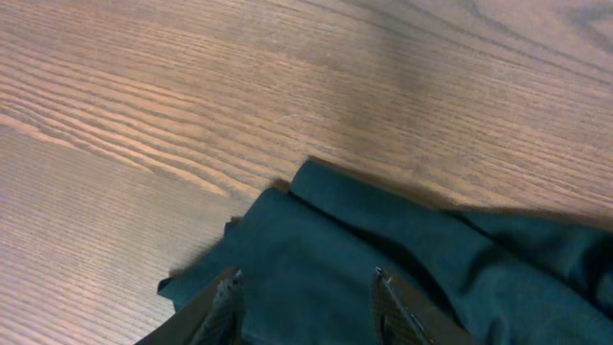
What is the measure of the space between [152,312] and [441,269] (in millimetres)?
252

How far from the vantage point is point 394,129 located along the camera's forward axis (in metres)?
0.283

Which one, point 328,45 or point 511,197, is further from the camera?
point 328,45

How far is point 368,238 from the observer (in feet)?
0.870

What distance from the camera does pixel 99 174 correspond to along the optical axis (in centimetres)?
29.3

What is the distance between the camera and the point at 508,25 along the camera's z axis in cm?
29.0

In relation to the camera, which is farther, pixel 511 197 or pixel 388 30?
pixel 388 30

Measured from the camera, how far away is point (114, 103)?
302 millimetres

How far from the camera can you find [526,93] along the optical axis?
0.920ft

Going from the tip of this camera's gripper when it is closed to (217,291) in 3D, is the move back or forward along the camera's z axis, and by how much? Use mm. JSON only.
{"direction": "back", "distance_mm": 19}

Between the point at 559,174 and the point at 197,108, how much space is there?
0.332 m

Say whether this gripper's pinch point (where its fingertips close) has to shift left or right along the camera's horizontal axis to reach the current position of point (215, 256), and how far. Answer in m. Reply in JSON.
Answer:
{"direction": "left", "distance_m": 0.079}

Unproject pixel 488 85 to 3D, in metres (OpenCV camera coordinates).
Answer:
(0.164, -0.080, 0.283)

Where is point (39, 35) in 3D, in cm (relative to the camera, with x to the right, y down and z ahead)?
(-27.8, -14.1, 31.7)

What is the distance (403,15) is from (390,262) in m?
0.230

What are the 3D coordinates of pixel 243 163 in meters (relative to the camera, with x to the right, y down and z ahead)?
(-0.060, -0.009, 0.287)

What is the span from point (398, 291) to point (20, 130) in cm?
38.8

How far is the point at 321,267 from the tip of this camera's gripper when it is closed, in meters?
0.172

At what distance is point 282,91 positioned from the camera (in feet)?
0.965

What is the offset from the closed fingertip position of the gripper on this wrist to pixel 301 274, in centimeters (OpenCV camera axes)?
(-0.6, 5.1, 16.5)

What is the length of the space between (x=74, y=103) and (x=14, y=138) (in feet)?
0.220

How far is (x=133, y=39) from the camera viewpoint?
1.019ft

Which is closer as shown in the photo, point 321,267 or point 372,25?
point 321,267

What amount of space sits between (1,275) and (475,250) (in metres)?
0.423

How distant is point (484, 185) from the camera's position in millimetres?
271
